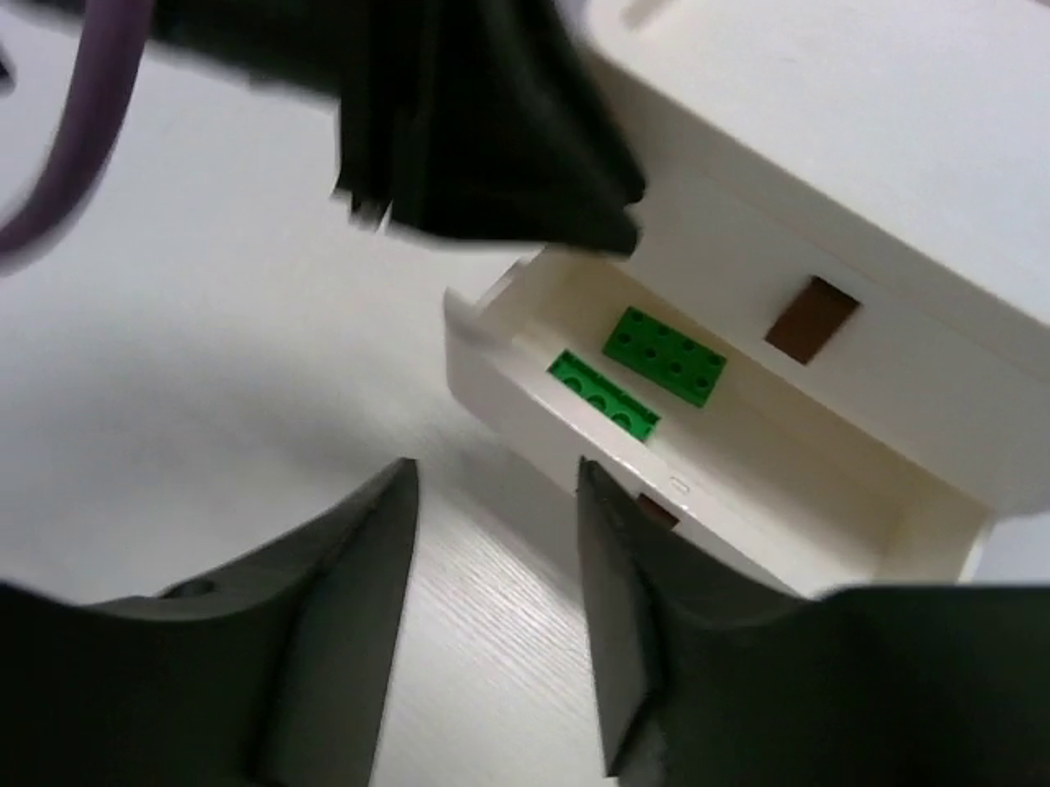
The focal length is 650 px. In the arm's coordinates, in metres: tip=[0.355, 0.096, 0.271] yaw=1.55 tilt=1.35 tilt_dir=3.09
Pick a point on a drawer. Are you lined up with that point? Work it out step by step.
Drawer: pixel (540, 409)
Going straight down, the gripper lands at: (451, 620)
Error right in the picture ≈ 0.028 m
Error up in the picture ≈ 0.073 m
Picture right, in the arm's axes = (cos(yaw), sin(yaw)) = (cos(1.55), sin(1.55)) = (0.021, 1.000)
Picture up, in the arm's axes = (-sin(yaw), cos(yaw)) = (-1.000, 0.021)
Move = error right · picture right + error up · picture up = 0.028 · (0.021, 1.000) + 0.073 · (-1.000, 0.021) = (-0.072, 0.030) m
Target = tip + move = (0.355, 0.096) + (-0.072, 0.030) = (0.283, 0.126) m
Length of the move = √((-0.072)² + 0.030²) = 0.078 m
Lined up (within 0.02 m)? 0.078 ≥ 0.02, so no
